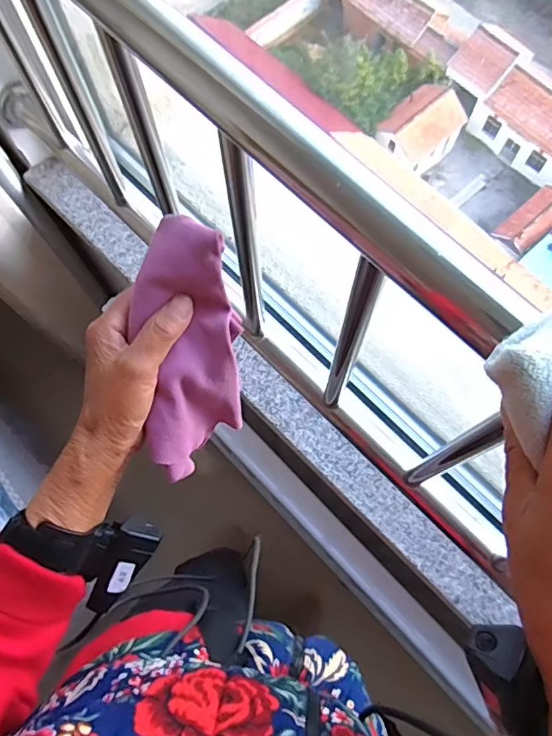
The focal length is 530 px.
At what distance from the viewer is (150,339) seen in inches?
13.75

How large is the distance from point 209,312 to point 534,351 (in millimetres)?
212

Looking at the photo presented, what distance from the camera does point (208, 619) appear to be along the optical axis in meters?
0.468

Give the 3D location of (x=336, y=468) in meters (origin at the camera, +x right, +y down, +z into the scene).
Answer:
(0.083, 0.139, 0.723)

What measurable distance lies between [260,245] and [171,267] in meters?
0.535

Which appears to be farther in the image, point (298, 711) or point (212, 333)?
point (212, 333)

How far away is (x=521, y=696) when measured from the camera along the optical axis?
0.260 meters

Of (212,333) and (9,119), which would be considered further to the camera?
(9,119)

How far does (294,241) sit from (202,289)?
0.599 metres

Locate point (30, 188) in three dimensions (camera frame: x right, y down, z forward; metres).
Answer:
(-0.405, -0.295, 0.895)

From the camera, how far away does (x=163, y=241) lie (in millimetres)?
341

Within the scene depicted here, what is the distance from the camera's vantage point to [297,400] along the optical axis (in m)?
0.755

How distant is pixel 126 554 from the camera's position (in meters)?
0.380

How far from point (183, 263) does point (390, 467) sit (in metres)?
0.375

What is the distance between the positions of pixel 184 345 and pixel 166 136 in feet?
2.188

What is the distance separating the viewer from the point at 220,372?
0.372 metres

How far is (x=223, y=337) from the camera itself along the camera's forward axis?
36.2 centimetres

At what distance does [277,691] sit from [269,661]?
5.48 inches

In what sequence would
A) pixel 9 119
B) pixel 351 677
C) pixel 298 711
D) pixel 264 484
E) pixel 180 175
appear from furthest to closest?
pixel 264 484 > pixel 180 175 > pixel 9 119 > pixel 351 677 > pixel 298 711

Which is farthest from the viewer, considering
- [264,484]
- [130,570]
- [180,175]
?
[264,484]

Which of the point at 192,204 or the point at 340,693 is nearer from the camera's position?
the point at 340,693

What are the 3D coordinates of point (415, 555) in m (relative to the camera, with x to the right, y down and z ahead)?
(0.183, 0.248, 0.684)

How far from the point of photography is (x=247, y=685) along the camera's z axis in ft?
0.945
